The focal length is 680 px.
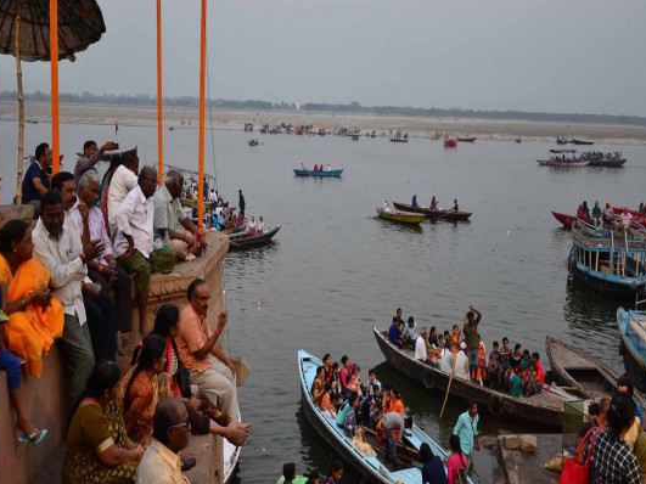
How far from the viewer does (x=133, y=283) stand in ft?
23.8

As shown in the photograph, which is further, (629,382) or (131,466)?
(629,382)

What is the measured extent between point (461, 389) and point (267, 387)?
5761mm

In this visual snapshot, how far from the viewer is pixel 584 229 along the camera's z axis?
35539 millimetres

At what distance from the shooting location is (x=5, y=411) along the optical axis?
489cm

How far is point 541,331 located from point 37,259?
24972 mm

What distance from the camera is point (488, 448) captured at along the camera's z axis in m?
16.6

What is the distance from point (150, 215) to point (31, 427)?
2967 millimetres

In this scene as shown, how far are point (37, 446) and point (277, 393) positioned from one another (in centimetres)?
1477

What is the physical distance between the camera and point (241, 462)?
53.0ft

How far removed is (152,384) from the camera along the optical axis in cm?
514

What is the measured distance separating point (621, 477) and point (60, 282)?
5.05 m

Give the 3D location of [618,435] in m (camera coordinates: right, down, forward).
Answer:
(2.59, 1.70, 5.93)

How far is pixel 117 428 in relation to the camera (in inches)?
185

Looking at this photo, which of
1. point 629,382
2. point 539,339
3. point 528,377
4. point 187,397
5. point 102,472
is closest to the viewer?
point 102,472

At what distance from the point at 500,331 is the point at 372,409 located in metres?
13.2

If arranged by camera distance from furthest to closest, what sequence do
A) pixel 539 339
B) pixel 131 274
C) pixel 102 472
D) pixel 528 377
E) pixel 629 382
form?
pixel 539 339, pixel 528 377, pixel 629 382, pixel 131 274, pixel 102 472

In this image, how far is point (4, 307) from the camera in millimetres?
4948

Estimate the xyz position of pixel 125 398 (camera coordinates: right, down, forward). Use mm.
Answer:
(-1488, 1180, 5131)

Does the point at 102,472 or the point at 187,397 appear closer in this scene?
the point at 102,472

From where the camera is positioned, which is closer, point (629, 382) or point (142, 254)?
point (142, 254)

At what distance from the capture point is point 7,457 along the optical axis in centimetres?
494

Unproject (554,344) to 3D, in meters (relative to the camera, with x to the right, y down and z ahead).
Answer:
(7.49, 3.33, 21.94)
